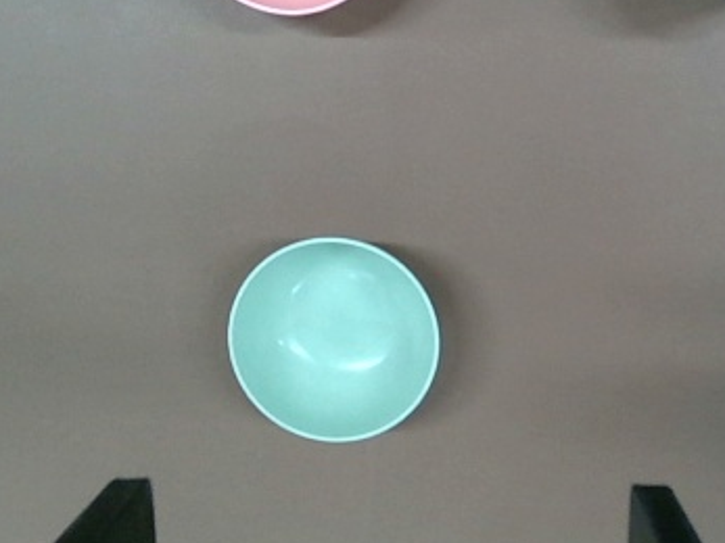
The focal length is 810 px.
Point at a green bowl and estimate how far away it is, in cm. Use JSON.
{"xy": [333, 324], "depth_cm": 56.3}
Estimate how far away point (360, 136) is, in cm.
54.7
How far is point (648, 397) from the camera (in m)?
0.566
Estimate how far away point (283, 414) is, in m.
0.531
